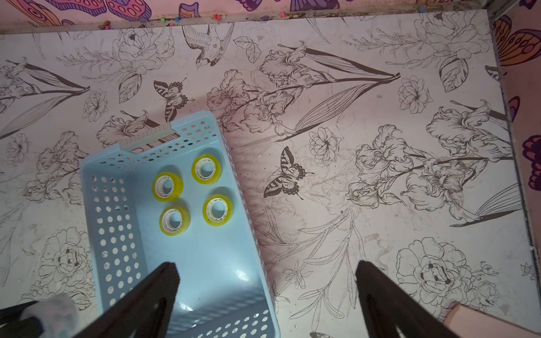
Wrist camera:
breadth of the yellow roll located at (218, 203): 0.05m
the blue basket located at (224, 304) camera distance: 0.30m
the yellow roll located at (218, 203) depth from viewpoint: 0.33m
